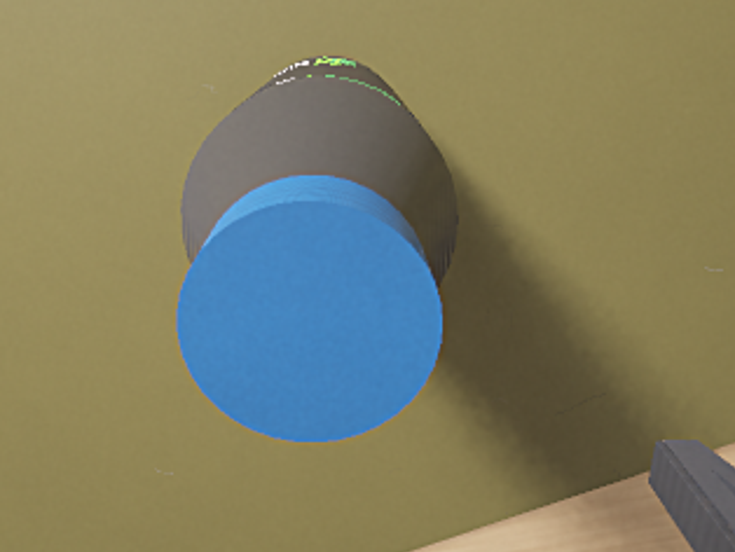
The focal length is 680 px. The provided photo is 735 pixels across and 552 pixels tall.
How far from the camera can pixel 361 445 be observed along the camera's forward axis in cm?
24.4

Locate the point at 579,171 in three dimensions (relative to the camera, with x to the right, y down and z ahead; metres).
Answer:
(0.066, -0.032, 0.212)

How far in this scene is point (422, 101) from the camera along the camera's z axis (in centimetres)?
20.3

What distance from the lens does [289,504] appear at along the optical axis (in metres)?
0.25

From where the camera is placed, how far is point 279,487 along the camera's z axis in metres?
0.25

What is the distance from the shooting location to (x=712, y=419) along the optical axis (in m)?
0.25

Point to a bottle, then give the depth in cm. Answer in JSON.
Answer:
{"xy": [314, 256], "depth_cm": 7.4}

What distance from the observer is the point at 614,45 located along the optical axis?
0.20m

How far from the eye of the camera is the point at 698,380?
24.0 centimetres

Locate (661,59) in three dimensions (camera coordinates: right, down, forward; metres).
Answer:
(0.086, -0.063, 0.202)

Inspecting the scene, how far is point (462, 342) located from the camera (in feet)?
0.76
